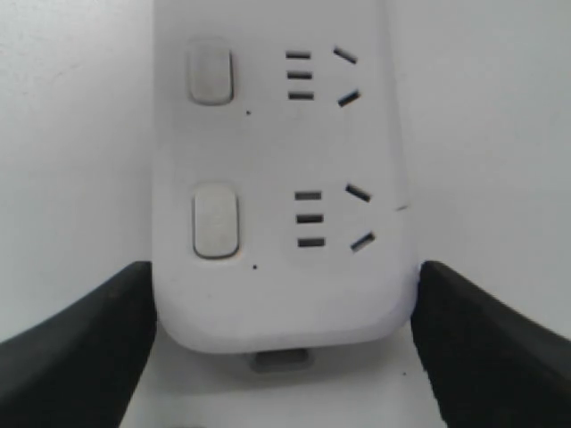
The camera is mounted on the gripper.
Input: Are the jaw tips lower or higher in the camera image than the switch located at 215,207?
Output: lower
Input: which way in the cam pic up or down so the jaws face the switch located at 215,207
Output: up
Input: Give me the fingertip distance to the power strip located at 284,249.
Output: 19mm
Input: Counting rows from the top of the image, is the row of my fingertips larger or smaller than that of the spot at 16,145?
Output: larger
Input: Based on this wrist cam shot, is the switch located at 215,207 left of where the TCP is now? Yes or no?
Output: yes
